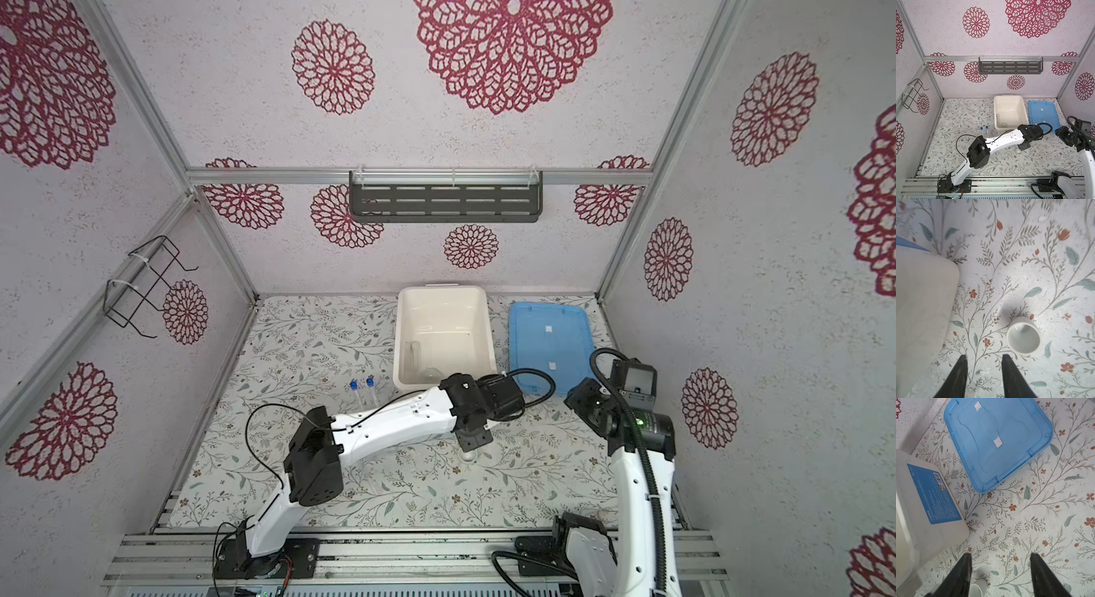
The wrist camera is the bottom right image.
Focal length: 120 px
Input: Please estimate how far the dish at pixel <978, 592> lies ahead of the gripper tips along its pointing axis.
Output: 118 millimeters
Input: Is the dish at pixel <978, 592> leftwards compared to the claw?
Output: Yes
